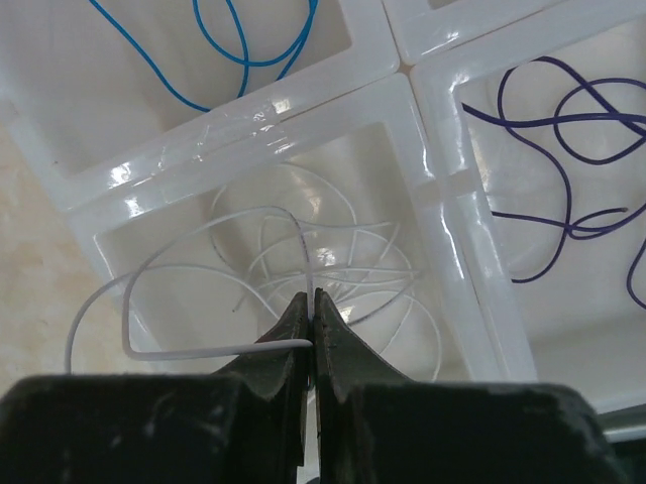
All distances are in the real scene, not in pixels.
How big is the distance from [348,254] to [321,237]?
0.055 feet

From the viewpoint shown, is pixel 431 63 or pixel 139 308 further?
pixel 139 308

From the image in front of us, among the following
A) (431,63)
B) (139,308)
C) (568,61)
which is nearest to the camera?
(431,63)

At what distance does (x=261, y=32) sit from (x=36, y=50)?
87mm

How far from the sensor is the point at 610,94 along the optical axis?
170mm

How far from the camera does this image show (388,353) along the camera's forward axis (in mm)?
225

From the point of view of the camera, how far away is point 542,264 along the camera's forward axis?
0.652 feet

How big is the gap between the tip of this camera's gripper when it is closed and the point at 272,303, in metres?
0.076

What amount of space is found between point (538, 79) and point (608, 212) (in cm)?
7.2

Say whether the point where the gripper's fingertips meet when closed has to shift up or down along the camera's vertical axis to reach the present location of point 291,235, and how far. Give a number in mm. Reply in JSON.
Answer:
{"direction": "up", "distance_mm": 25}

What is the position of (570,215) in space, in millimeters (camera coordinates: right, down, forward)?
(120, -15, 189)

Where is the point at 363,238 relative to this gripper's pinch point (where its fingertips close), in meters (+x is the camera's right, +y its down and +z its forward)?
(0.025, -0.024, 0.054)

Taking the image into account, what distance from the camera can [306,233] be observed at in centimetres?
20.5

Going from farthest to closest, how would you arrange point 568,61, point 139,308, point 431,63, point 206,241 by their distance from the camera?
point 206,241
point 568,61
point 139,308
point 431,63

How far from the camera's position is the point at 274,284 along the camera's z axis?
216 millimetres

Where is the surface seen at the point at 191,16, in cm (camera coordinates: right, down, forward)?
(-5.9, -10.3, 17.6)

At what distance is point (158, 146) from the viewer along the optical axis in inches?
4.75

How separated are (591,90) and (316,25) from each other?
0.123 metres

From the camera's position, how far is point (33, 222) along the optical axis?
0.221 meters

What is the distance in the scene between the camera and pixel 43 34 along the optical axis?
0.137 meters

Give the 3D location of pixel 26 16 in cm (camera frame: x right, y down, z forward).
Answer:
(-10.0, -7.7, 13.2)

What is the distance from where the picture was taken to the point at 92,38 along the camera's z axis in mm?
164

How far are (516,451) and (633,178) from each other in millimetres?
202

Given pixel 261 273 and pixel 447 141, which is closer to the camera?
pixel 447 141

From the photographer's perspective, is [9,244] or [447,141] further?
[9,244]

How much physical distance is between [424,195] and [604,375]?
154 mm

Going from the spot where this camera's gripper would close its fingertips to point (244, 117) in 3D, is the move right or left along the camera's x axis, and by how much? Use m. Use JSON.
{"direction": "left", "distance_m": 0.019}
